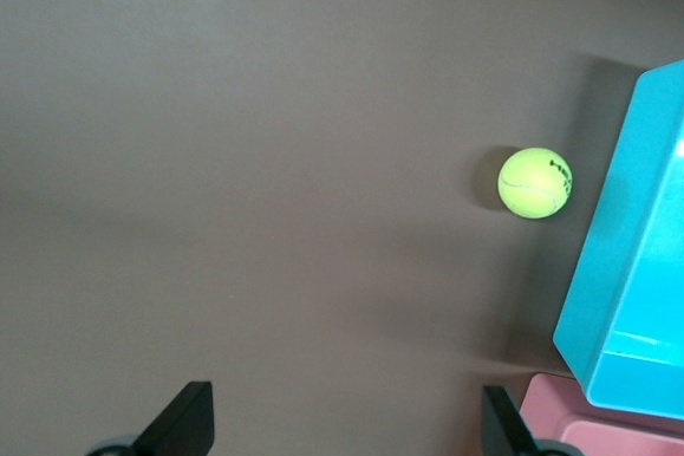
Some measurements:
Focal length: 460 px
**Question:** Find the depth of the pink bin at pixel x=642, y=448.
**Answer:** 0.552 meters

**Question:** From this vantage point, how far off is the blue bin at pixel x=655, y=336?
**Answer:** 0.522 meters

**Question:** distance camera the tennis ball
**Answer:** 0.403 meters

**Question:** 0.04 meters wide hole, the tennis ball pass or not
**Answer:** no

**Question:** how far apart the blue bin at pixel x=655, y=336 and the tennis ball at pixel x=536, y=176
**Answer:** 0.274 meters

